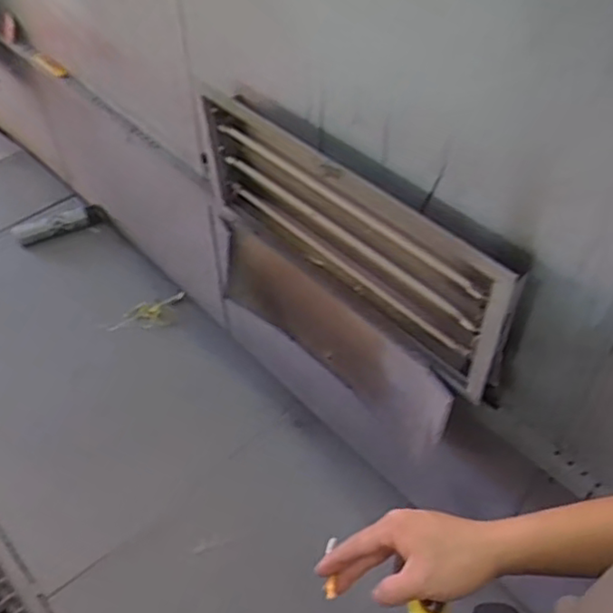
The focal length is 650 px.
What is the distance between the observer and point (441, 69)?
761 mm

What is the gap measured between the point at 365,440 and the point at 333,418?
4.24 inches

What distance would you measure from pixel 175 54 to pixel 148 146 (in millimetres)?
371

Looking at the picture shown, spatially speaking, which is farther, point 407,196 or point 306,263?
point 306,263

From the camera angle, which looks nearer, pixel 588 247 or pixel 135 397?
pixel 588 247

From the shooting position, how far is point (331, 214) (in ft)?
3.606

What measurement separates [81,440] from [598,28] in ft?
5.196

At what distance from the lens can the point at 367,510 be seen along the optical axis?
1.692m

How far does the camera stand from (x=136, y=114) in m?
1.594

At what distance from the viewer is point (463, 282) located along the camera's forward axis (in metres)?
0.933

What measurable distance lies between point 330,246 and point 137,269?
1.184m

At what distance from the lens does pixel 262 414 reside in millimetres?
1837

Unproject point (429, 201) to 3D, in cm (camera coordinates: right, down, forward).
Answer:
(18.6, -15.9, 97.9)

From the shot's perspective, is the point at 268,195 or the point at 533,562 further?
the point at 268,195

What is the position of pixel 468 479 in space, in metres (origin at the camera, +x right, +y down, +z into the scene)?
(0.363, 0.387, 1.449)

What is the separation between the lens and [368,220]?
1.043 meters

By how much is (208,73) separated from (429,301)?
1.958 ft

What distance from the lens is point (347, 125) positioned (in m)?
1.107

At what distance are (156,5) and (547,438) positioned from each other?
102.7 cm

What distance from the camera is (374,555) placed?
554 mm

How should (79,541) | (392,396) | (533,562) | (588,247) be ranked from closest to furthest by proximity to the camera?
(533,562) < (588,247) < (392,396) < (79,541)

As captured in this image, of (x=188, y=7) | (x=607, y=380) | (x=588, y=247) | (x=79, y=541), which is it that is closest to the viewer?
(x=588, y=247)

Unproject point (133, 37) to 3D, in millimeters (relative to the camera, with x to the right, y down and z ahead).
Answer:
(-359, -558, 1347)
